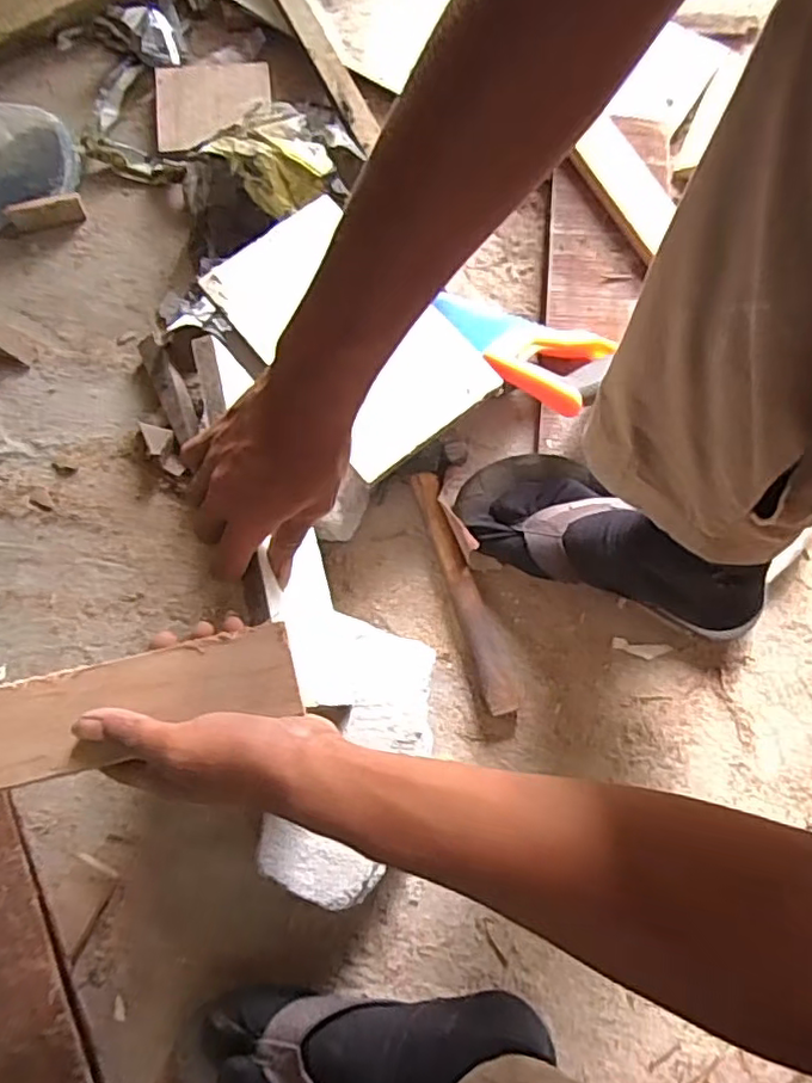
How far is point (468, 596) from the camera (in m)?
0.60
